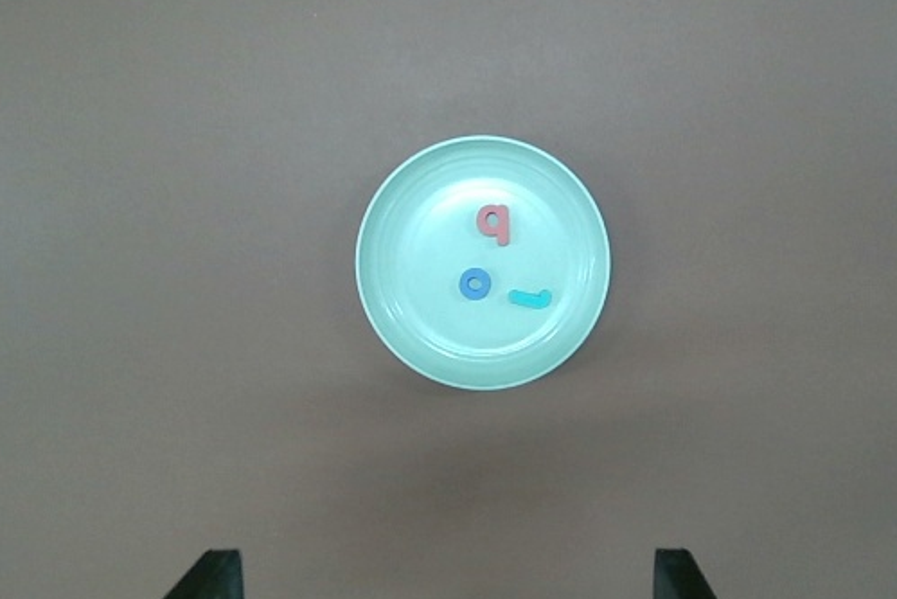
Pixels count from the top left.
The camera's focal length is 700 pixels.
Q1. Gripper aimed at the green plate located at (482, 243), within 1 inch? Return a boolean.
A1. False

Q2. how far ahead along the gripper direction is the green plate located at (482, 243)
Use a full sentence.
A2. The remaining forward travel before the fingers are even with the green plate located at (482, 243) is 40.3 centimeters.

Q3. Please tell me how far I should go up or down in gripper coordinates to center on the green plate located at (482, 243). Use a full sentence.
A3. The up/down move of the end effector in its own frame that lines it up with the green plate located at (482, 243) is 7.3 centimeters up.

